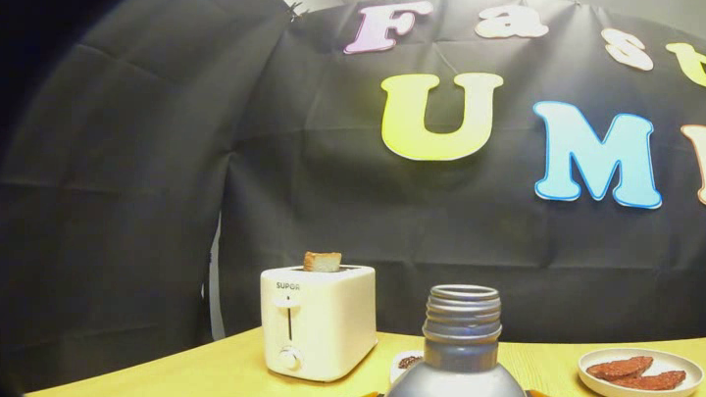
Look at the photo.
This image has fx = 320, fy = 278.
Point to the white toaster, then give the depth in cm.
(319, 320), 36.6 cm
